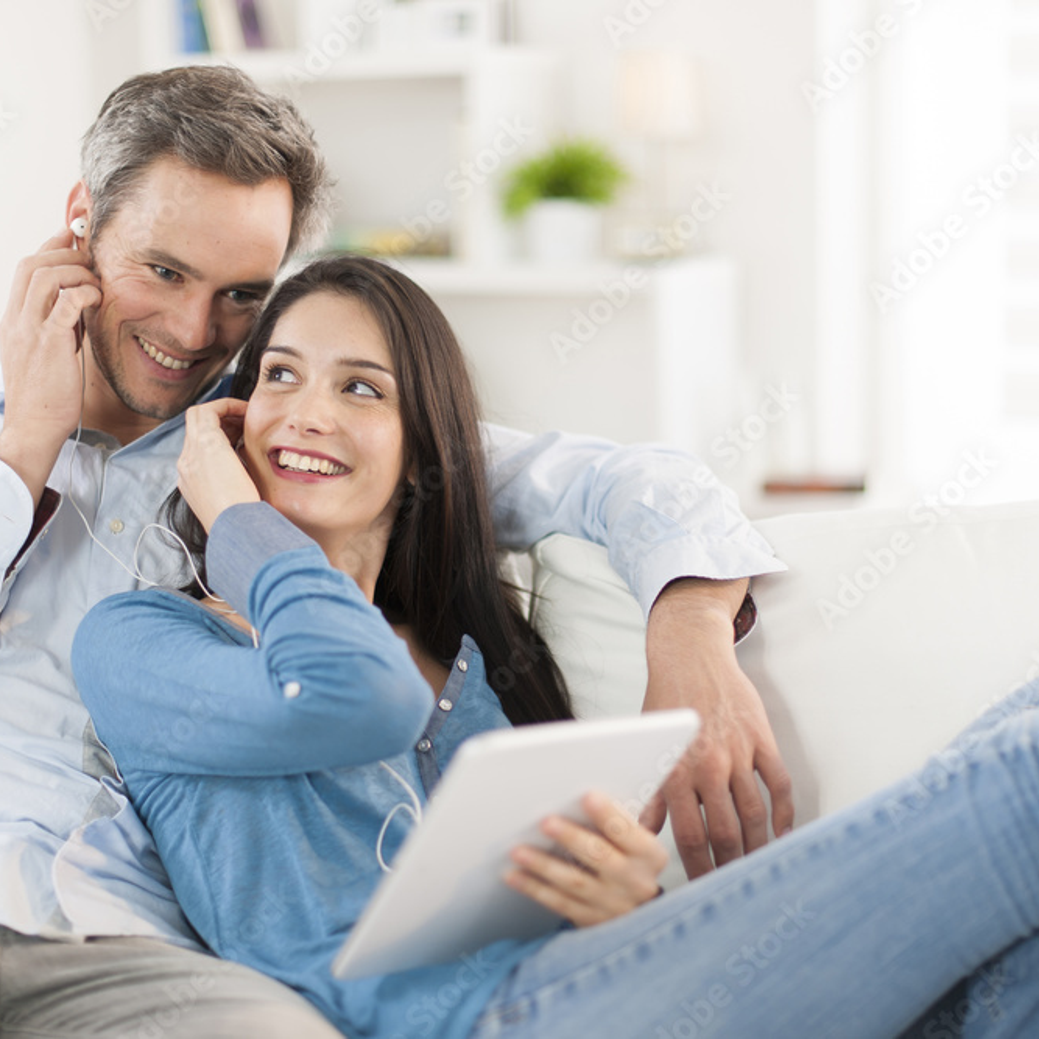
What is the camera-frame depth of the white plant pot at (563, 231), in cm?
367.2
